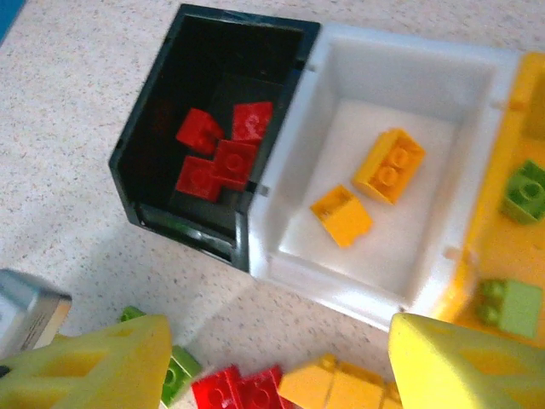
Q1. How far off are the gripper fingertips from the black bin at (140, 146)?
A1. ~22 centimetres.

